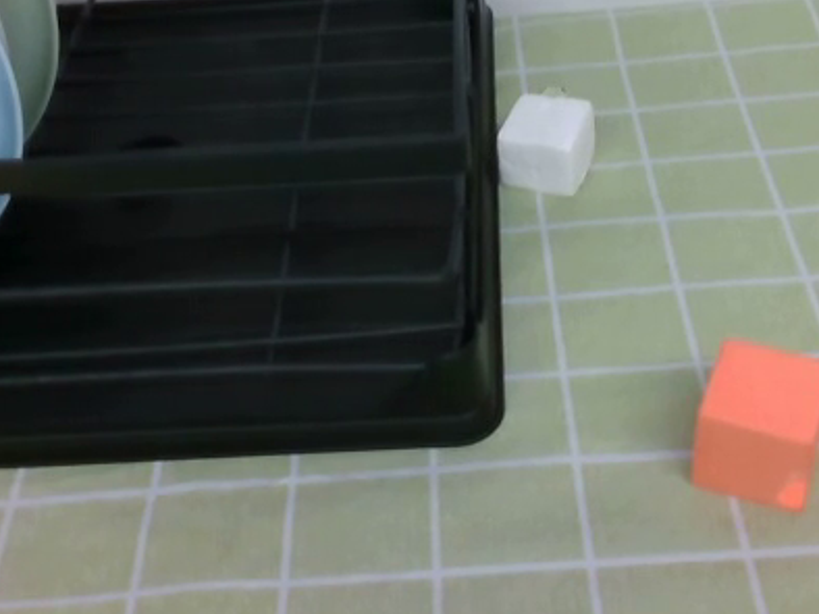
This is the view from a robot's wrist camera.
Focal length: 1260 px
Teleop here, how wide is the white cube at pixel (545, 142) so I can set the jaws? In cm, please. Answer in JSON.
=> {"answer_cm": 4.5}
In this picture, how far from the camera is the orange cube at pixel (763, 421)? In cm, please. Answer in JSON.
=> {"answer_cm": 41.0}
